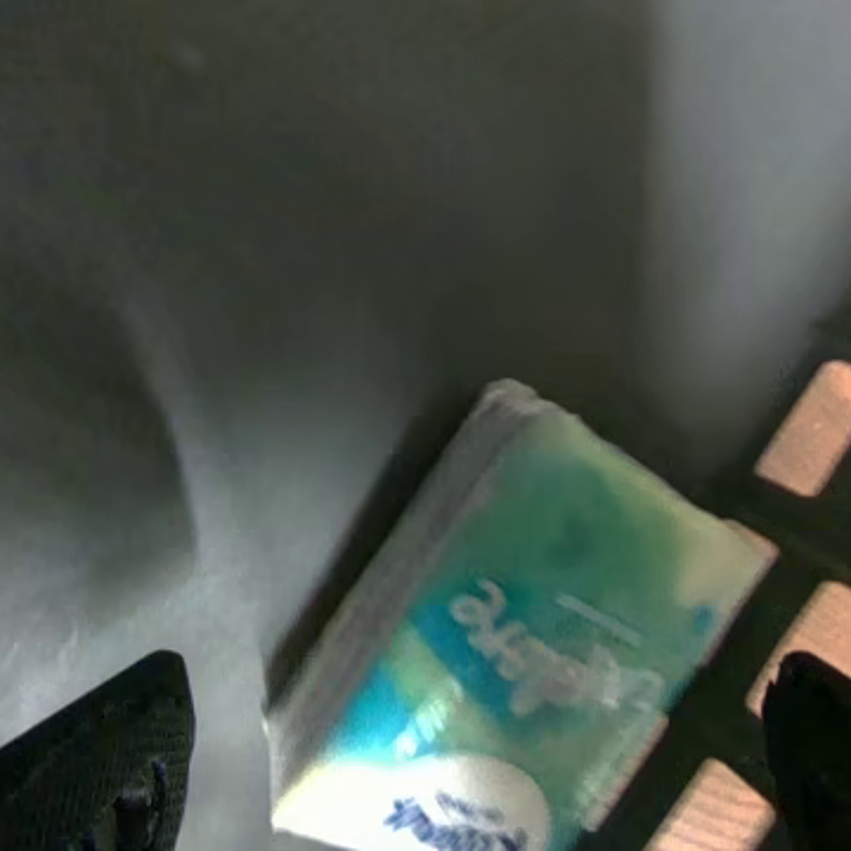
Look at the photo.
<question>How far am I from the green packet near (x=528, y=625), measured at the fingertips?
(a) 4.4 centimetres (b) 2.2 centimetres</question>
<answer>b</answer>
